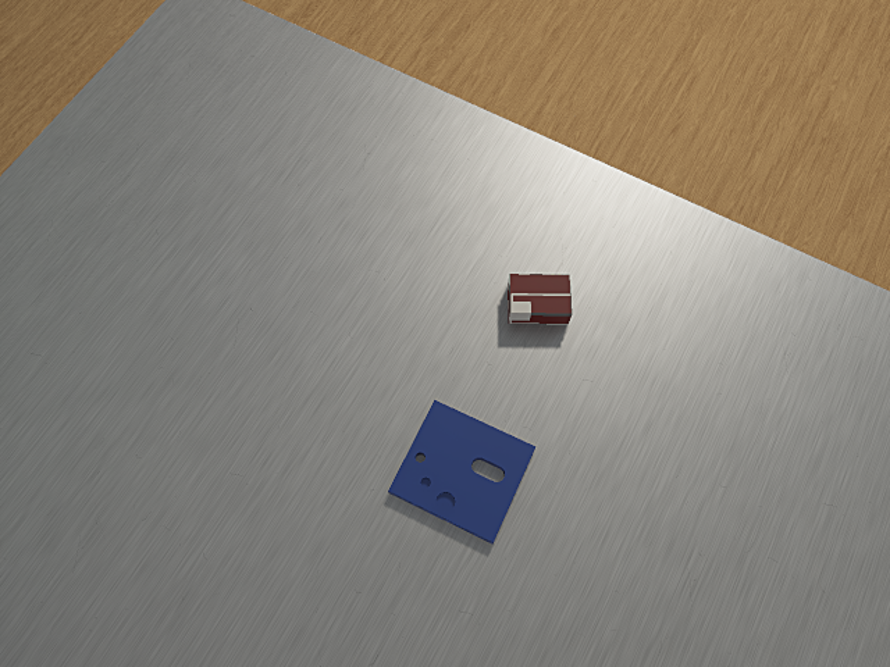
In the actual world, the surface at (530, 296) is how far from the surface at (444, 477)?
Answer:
7 inches
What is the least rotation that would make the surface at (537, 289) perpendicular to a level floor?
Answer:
90°
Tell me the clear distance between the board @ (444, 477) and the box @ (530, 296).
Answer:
4 inches
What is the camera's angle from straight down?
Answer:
22°
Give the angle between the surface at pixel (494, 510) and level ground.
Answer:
0°
